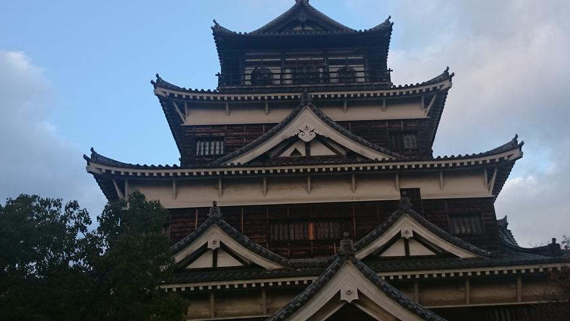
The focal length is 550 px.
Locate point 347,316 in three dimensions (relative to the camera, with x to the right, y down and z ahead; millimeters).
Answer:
(1502, 3731, 13156)

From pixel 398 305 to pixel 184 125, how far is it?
1386 cm

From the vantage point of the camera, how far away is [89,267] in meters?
11.3

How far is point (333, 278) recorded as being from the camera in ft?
42.9

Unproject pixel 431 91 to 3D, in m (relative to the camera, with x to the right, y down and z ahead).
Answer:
(6.28, -2.96, 23.15)

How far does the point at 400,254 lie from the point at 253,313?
16.3ft

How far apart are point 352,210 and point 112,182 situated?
8.55m

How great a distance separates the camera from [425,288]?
15.9m

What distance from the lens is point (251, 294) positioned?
16101 mm

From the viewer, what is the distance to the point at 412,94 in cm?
2326

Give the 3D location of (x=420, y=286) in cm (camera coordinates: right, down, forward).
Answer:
(399, 368, 1589)

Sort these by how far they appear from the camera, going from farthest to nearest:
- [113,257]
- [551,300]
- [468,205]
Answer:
1. [468,205]
2. [551,300]
3. [113,257]

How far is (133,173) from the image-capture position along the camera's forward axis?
19791 millimetres

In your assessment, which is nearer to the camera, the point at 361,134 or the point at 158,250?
the point at 158,250

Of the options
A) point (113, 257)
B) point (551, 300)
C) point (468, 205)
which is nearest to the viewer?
point (113, 257)

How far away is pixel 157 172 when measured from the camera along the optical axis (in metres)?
19.8

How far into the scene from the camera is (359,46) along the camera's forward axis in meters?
27.5

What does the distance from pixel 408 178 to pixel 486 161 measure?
2852 millimetres

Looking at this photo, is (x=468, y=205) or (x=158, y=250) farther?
(x=468, y=205)

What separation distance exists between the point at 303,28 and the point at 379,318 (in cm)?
1905

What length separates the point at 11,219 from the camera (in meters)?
11.1

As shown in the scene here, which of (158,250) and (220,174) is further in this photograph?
(220,174)

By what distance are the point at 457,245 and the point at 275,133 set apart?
8389 millimetres
